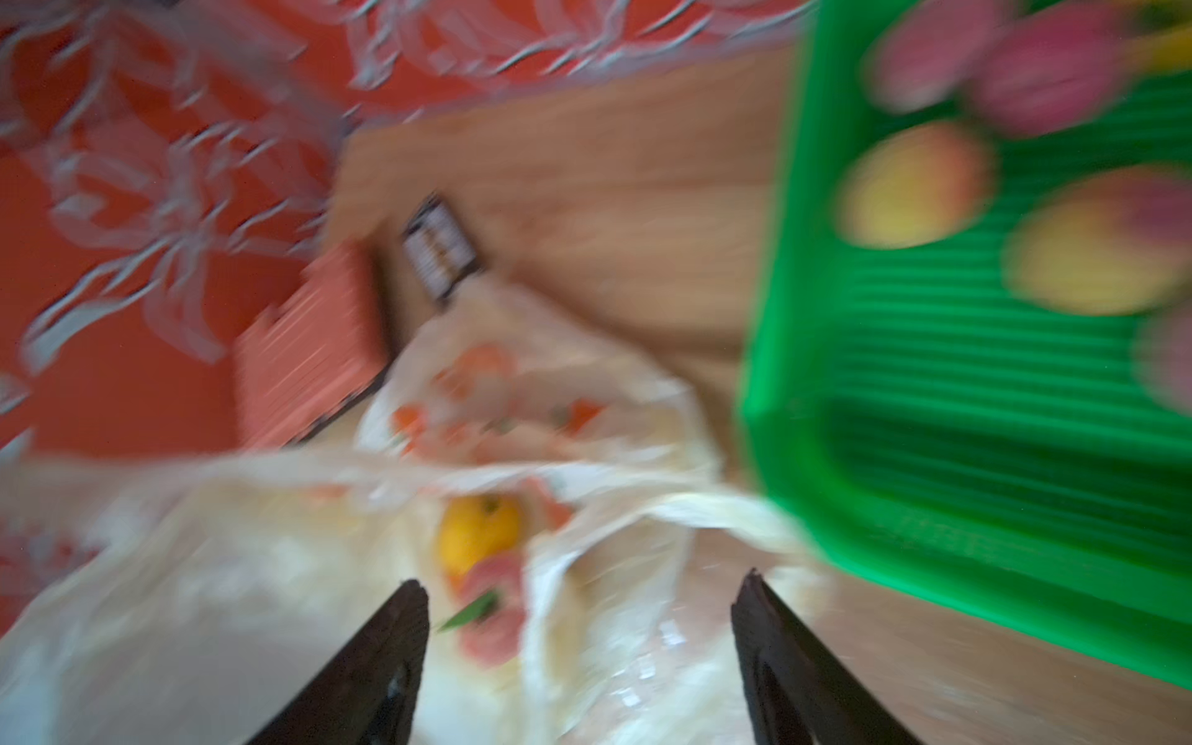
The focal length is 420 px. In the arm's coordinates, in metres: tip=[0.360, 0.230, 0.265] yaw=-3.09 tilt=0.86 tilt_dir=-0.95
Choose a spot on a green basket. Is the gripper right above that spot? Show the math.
Green basket: pixel (975, 456)
Going straight down, the gripper lands at: (769, 510)
Offset right in the image ≈ 0.119 m
Offset up in the image ≈ 0.035 m
Image right, in the arm's axes = (cos(yaw), sin(yaw)) = (cos(-3.09), sin(-3.09)) = (-0.999, -0.052)
Image up, in the arm's axes = (-sin(yaw), cos(yaw)) = (0.052, -0.999)
Move = offset right × image right + offset up × image up = 0.119 × (-0.999, -0.052) + 0.035 × (0.052, -0.999) = (-0.117, -0.041) m
Target = tip + move = (0.360, 0.230) + (-0.117, -0.041) = (0.243, 0.189) m
Distance to move = √((-0.117)² + (-0.041)²) = 0.124 m
Lined up (within 0.02 m)? 0.124 ≥ 0.02, so no
